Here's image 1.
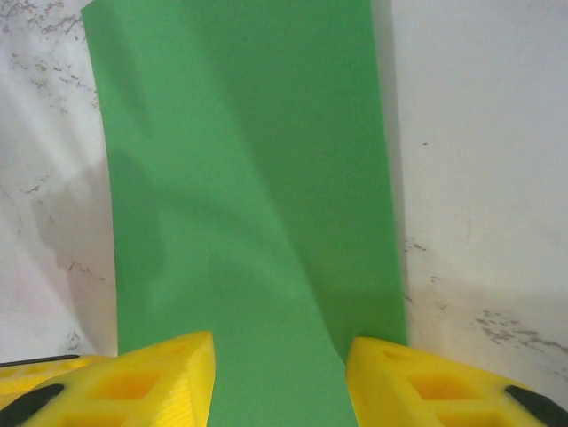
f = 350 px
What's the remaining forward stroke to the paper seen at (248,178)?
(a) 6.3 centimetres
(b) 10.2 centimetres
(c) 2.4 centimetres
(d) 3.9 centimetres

(c)

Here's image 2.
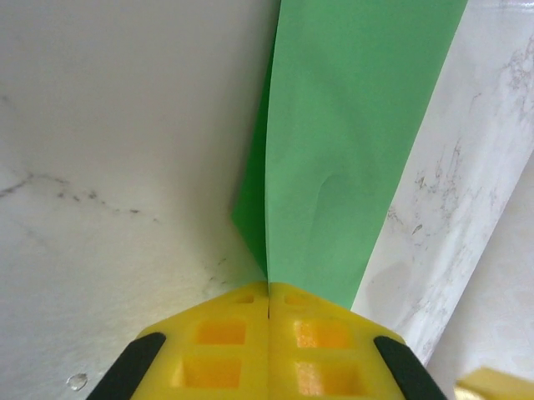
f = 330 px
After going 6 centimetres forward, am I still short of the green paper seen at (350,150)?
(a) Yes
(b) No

(b)

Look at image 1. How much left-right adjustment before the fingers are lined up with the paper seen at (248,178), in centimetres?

left by 1.1 centimetres

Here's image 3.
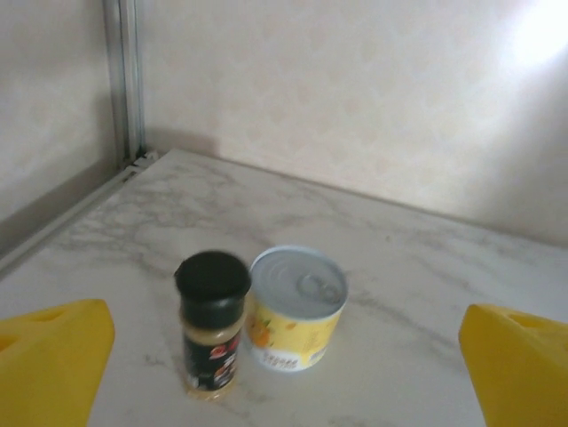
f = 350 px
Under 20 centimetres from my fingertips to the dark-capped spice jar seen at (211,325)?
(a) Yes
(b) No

(a)

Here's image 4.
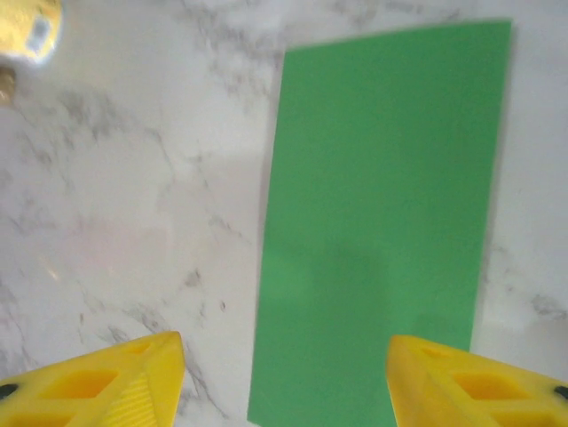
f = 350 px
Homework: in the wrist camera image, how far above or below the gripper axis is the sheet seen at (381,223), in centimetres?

up by 0.5 centimetres

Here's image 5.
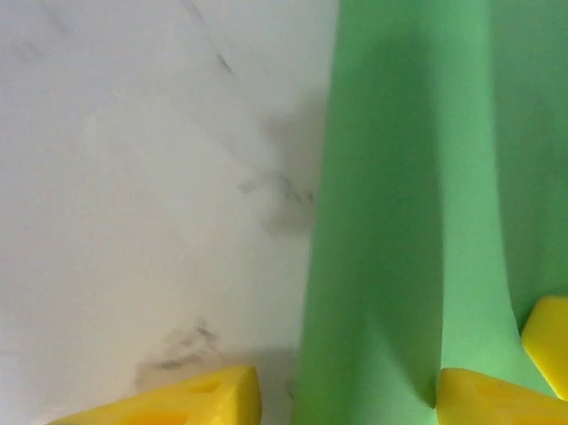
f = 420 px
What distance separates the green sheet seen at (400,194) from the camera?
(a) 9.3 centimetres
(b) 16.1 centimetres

(a)

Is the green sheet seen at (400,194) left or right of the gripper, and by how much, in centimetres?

right by 1.1 centimetres

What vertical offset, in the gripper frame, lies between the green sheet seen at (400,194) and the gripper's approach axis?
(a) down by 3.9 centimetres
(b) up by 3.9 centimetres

(b)

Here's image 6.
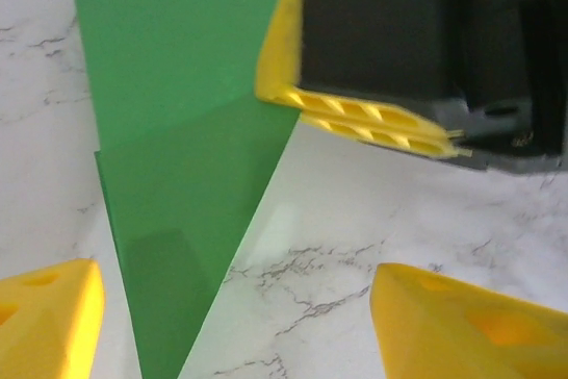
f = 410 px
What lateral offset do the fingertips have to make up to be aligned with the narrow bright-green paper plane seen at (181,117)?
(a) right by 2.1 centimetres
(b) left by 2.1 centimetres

(b)

